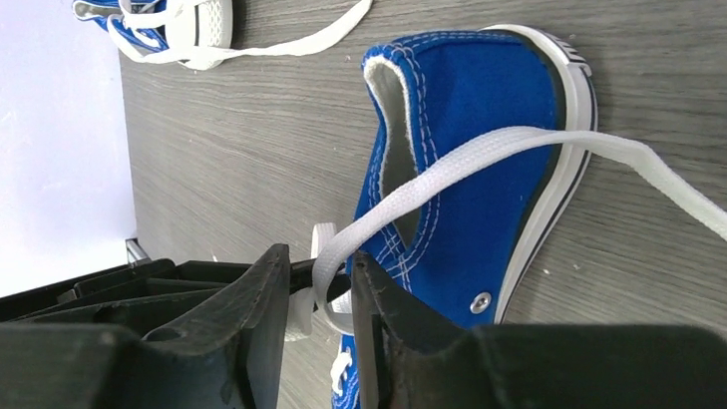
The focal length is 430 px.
The left/right gap between the gripper fingers and the shoe @ (162, 10) measures 12.7 cm left.
Counting only the direction the gripper points, the shoe @ (162, 10) is ahead of the jaw tips by 24.8 cm.
